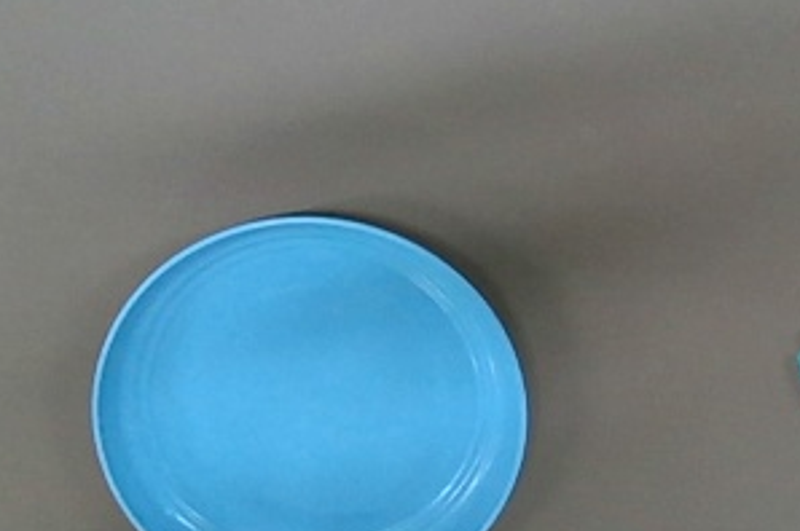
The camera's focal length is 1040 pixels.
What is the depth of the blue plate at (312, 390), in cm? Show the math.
Real span ≈ 19.6 cm
Edges: (95, 413), (524, 413)
Span in pixels = 524 - 95 = 429 px
Depth = focal length * real span / span in pixels = 1040 * 19.6 / 429 = 47.5 cm
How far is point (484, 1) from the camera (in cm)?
44.9
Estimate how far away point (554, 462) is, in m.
0.510
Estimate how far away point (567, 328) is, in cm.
49.1
